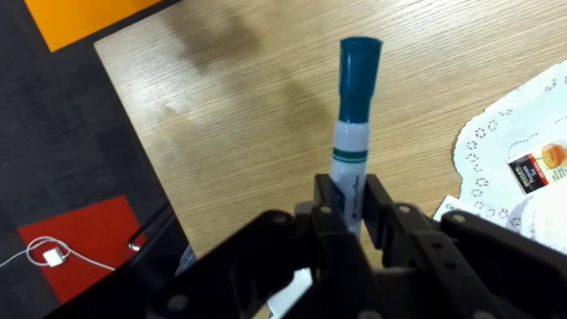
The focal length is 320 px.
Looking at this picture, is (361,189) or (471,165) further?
(471,165)

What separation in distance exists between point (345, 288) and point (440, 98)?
0.360m

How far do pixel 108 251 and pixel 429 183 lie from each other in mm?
1502

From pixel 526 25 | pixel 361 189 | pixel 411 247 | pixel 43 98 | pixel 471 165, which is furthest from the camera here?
pixel 43 98

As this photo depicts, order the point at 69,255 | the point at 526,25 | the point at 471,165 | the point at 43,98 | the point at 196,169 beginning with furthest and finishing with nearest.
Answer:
the point at 69,255 → the point at 43,98 → the point at 196,169 → the point at 471,165 → the point at 526,25

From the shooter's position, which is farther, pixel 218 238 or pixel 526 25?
pixel 218 238

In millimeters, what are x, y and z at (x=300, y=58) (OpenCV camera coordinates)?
(16, -122, 388)

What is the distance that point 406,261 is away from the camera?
0.339 feet

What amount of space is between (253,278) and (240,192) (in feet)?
1.160

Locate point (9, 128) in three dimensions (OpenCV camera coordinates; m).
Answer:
(-1.151, -0.132, 1.351)

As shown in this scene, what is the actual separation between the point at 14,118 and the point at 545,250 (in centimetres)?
172.6

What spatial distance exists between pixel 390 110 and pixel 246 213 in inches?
9.30

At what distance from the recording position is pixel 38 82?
4.175ft

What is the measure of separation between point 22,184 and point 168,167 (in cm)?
138.6

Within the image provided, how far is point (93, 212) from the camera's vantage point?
1.423 metres

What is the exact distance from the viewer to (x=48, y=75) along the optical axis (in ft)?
4.128

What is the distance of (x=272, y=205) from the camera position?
450 mm

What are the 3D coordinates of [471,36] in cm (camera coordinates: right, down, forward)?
(20.3, -13.6, 35.7)

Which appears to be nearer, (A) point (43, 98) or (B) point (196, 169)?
(B) point (196, 169)

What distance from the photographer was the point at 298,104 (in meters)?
0.404

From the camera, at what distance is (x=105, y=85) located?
4.069 feet

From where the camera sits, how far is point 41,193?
4.674 ft

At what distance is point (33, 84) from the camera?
1278 mm
